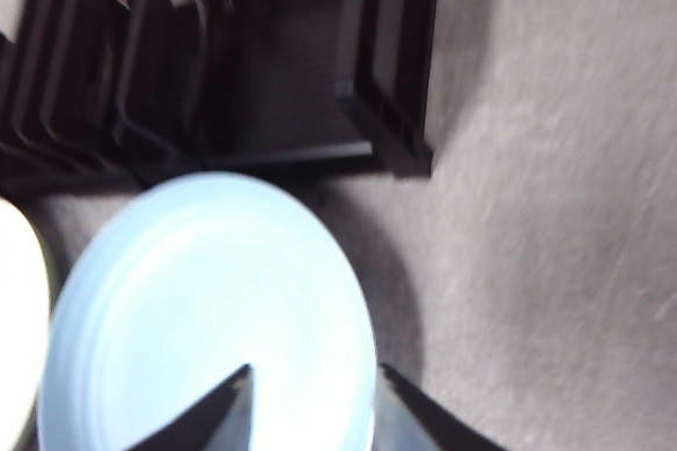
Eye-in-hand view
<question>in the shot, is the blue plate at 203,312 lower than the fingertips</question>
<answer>No.</answer>
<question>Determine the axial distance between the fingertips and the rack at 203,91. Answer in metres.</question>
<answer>Around 0.190 m to go.</answer>
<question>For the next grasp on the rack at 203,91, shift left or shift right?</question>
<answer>Left!</answer>
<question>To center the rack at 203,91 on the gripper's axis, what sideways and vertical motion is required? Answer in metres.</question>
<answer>Move the gripper 0.060 m left and 0.063 m up.</answer>
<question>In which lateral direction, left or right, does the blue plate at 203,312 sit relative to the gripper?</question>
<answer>It's left for the blue plate at 203,312.</answer>
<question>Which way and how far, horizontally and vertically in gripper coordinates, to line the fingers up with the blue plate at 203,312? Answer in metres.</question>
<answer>Move 0.061 m left and 0.048 m down.</answer>
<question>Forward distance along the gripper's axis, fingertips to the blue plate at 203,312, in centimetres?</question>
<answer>I'd say 15.0 cm.</answer>
